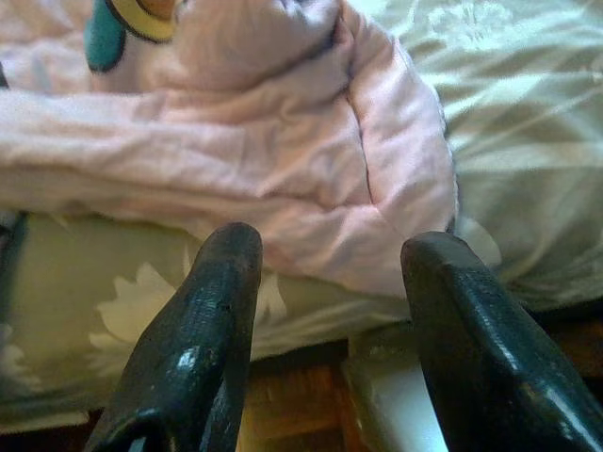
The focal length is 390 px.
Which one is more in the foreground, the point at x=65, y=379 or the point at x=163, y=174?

point at x=163, y=174

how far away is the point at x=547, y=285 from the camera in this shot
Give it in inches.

9.7

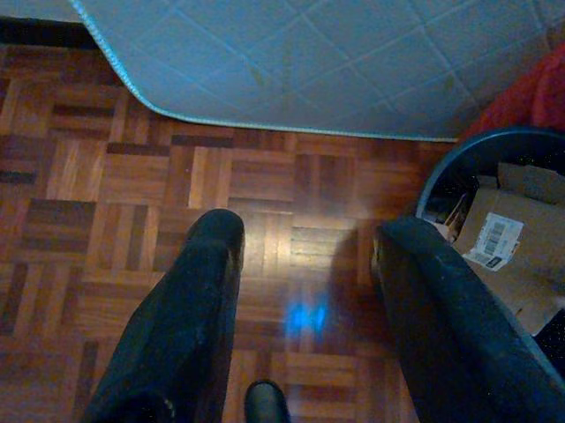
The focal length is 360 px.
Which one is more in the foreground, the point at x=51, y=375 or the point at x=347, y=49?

point at x=347, y=49

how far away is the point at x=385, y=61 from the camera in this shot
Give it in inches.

19.2

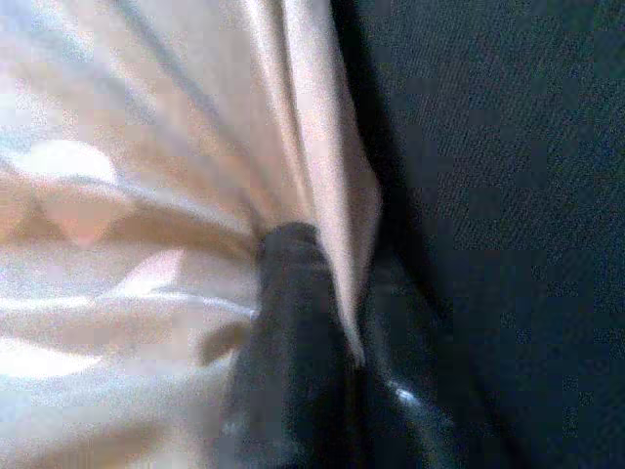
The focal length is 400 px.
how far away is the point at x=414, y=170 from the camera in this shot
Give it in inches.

3.2

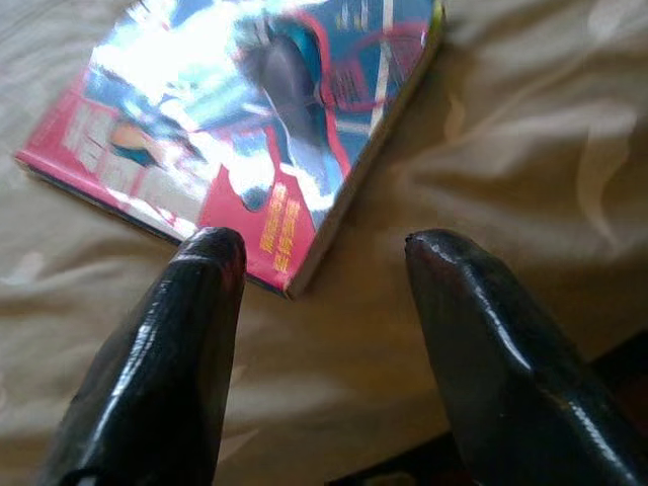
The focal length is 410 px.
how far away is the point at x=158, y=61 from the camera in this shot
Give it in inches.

8.8

